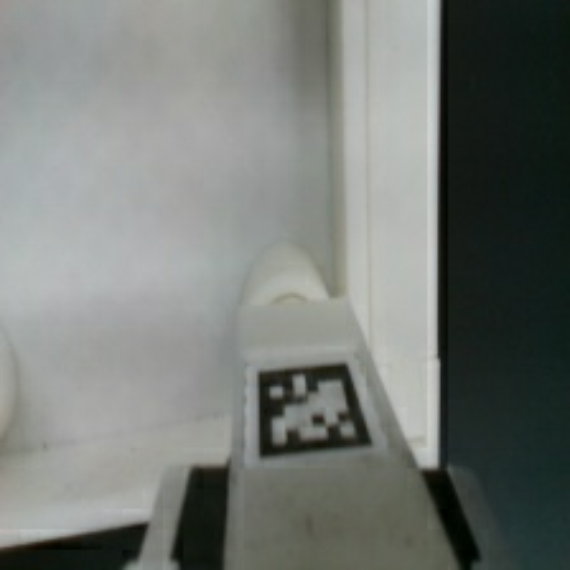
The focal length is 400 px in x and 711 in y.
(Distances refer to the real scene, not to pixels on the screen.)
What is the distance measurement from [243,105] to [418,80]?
0.057 m

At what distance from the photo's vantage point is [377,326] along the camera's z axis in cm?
12.2

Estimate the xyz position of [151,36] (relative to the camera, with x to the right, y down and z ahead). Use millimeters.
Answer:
(-45, -45, 131)

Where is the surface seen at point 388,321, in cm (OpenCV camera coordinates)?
(3.0, 0.7, 12.2)

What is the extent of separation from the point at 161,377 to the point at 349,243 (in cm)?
7.7

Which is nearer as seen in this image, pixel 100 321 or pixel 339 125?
pixel 339 125

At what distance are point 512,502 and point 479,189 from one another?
76 mm

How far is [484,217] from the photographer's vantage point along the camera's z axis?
148mm

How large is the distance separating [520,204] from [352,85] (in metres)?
0.077

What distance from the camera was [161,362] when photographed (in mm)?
148

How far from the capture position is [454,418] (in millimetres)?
158

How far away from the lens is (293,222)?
0.469 ft

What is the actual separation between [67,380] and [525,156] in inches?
6.77

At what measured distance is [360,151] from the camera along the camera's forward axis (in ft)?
0.376

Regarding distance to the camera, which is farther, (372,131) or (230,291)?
(230,291)

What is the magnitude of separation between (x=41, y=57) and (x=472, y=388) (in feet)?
0.545

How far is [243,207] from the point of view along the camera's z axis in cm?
14.2

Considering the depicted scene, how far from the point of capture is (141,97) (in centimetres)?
13.4

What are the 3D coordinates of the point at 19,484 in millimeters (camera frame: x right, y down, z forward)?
(-93, 40, 138)

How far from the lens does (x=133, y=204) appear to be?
0.456 ft
